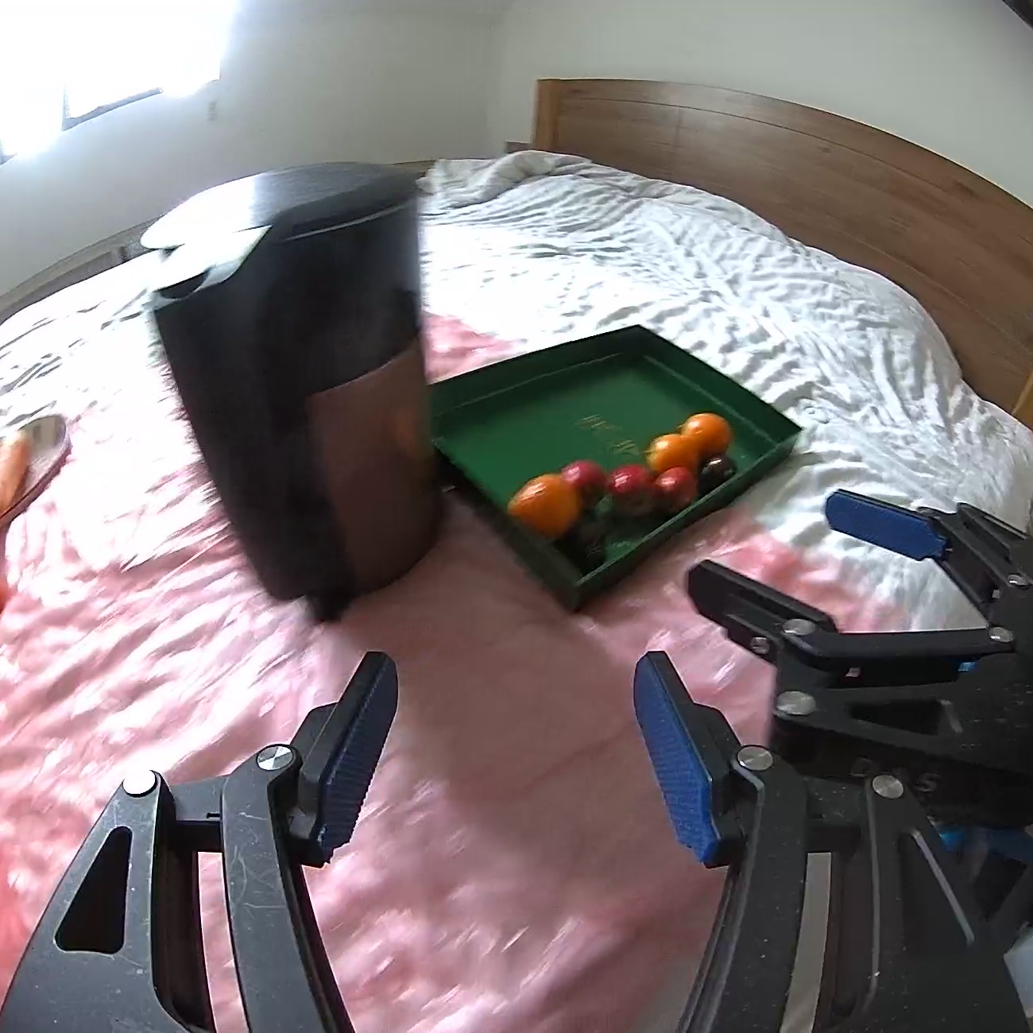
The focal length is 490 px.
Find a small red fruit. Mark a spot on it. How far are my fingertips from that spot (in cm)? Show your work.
Where the fingertips would meet: pixel (510, 663), depth: about 13.1 cm
Small red fruit: pixel (629, 485), depth: about 32.9 cm
Forward = object depth - fingertip depth = 32.9 - 13.1 = 19.8 cm
Right of the fingertips: about 8.2 cm
Down from the fingertips: about -6.9 cm
Straight-line distance = sqrt(forward^2 + right^2 + down^2) = sqrt(19.8^2 + 8.2^2 + (-6.9)^2) = 22.5 cm
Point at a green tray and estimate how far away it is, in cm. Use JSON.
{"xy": [510, 421], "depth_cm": 41.0}
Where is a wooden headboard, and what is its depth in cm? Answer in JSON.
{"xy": [855, 191], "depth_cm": 67.4}
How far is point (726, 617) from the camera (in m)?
0.126
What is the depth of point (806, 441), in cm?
42.0
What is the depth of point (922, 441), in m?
0.433
